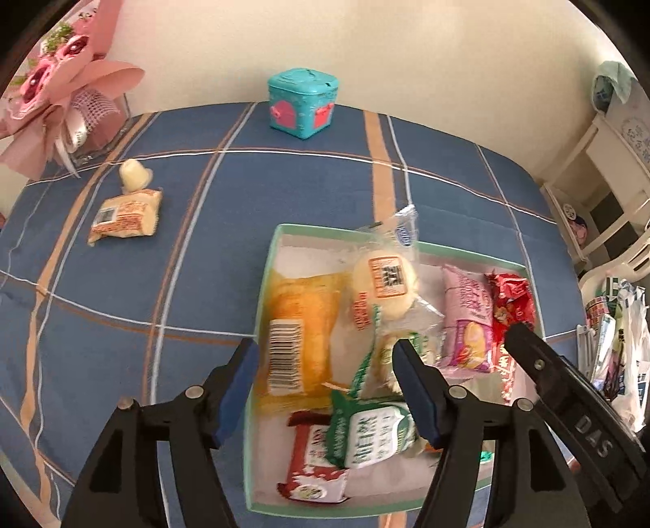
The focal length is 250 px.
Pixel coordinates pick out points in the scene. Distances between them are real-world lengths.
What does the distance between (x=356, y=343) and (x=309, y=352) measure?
0.052 meters

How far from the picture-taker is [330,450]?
0.426 ft

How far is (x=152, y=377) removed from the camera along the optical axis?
0.165 meters

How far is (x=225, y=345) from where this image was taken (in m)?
0.189

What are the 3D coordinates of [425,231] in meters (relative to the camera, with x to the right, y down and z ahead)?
(0.114, -0.054, 0.263)

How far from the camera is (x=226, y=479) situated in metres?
0.140

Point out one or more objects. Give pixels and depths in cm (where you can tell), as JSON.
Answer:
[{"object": "flower bouquet", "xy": [61, 94]}, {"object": "teal toy box", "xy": [302, 101], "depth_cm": 25.2}, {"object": "small jelly cup", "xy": [134, 174], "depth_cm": 22.6}, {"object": "green-rimmed white box", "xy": [266, 284], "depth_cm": 18.3}, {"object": "round yellow bun", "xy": [384, 280], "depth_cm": 17.5}, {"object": "wrapped cake", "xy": [125, 215], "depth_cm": 19.1}]

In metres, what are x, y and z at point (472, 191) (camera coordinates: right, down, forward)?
(0.224, -0.132, 0.312)

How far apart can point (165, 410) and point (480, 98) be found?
22.27 inches

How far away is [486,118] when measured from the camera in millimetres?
337

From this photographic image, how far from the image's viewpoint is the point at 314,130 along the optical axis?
1.009 feet

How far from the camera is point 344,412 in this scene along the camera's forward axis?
132mm

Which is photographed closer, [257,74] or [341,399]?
[341,399]

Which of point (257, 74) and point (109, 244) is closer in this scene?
point (109, 244)

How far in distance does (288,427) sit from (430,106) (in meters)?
0.513

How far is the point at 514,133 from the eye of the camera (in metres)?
0.343

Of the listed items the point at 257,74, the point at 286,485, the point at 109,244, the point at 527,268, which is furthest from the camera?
the point at 257,74

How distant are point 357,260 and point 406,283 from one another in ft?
0.131
